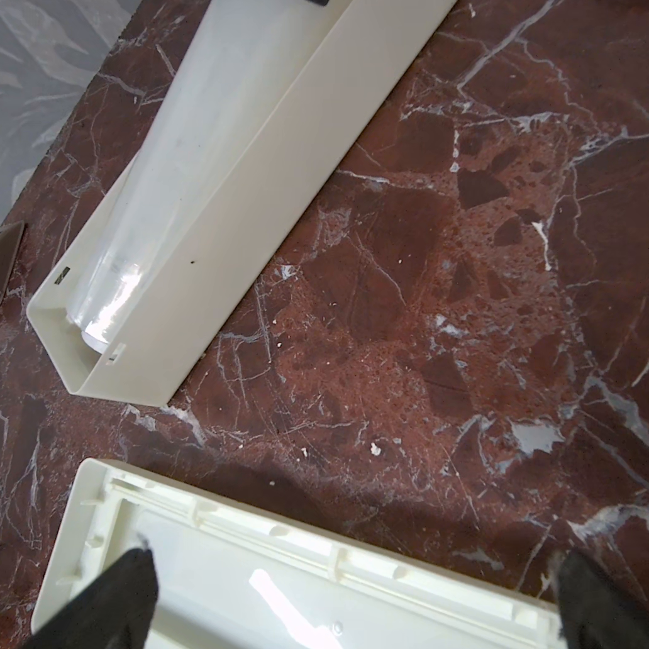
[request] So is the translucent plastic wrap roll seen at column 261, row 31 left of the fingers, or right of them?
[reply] left
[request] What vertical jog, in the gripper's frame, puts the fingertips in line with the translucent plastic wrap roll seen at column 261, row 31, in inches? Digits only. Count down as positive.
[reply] -4.7
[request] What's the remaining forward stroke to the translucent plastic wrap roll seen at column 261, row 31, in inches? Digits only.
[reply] 8.2
